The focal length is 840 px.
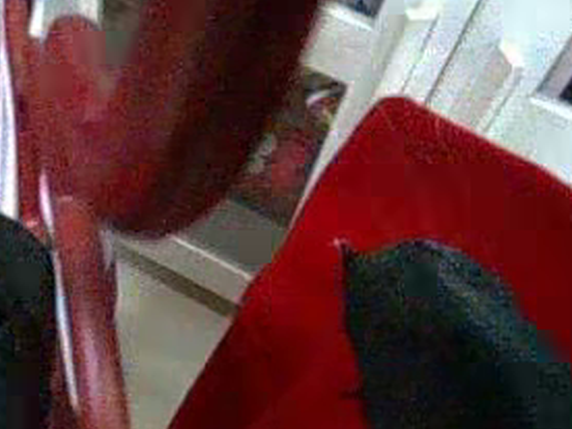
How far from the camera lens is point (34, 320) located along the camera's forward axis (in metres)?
0.079

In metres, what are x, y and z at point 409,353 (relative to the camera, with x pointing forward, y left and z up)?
(0.088, -0.012, -0.014)

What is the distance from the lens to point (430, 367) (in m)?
0.084

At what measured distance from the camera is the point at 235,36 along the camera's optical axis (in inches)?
3.11

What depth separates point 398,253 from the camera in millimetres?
97

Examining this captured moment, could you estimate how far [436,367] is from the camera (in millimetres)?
83

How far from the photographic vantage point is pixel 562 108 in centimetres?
69.7

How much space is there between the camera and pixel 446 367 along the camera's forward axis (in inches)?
3.21

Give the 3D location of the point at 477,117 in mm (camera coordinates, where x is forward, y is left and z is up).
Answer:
(680, -145, 76)

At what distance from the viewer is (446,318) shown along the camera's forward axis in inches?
3.33
